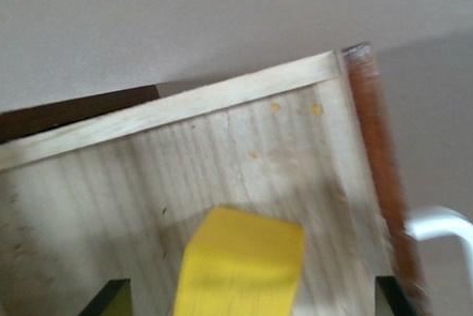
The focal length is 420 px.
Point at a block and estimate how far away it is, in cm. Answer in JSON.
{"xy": [239, 287], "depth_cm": 14.8}
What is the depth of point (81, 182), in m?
0.169
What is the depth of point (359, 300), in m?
0.178
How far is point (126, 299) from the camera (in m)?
0.144
